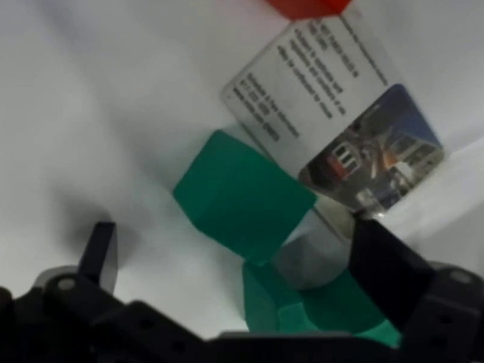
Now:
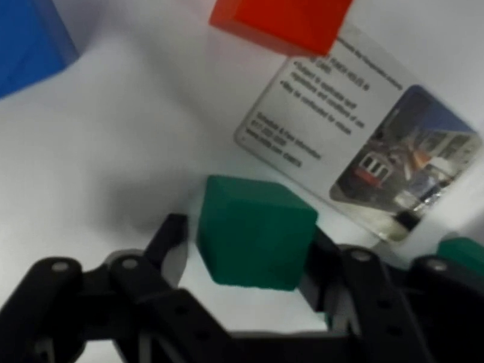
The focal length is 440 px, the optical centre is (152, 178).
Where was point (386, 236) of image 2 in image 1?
[341, 232]
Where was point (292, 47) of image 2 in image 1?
out of view
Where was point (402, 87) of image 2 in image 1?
[387, 83]
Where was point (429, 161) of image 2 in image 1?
[395, 165]
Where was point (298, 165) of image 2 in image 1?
[275, 139]
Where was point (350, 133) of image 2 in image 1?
[331, 117]
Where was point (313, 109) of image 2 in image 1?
[302, 83]
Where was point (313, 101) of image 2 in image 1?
[304, 75]
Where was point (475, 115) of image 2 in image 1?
[444, 128]
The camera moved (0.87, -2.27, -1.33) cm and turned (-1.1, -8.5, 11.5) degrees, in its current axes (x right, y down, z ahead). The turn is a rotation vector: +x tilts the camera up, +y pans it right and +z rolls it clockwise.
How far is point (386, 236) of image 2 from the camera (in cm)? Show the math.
In image 1: (341, 232)
Lens distortion: small
Corrected for the turn = (341, 232) rotated by (1.1, 8.5, -11.5) degrees = (430, 179)
Parallax in y = 179 - 236 = -57 px
Pixels from centre = 179 - 178 = 1 px
Depth = (focal length × move down - pixels from centre × move ahead) / parallax = (440 × (-2.27) - 1 × (-1.33)) / (-57) = (-998.8 - (-1.33)) / (-57) = -997.47 / (-57) = 17.5 cm
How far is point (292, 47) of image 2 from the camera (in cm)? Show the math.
In image 1: out of view, so can't triangulate
Depth by eye ≈ 12.4 cm
